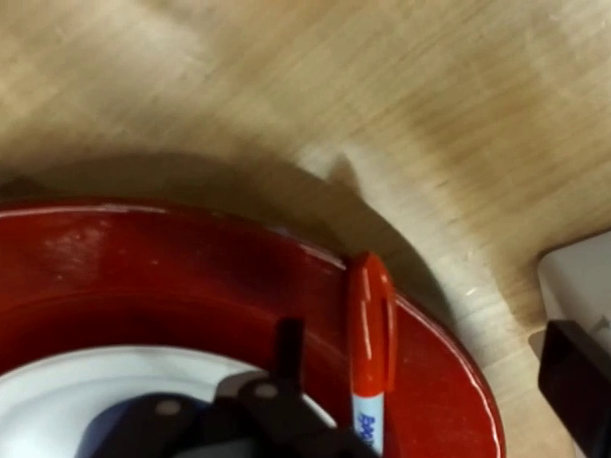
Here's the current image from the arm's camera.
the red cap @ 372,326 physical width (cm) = 1.4
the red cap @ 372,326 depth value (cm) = 16.4
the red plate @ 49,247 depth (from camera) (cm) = 15.2
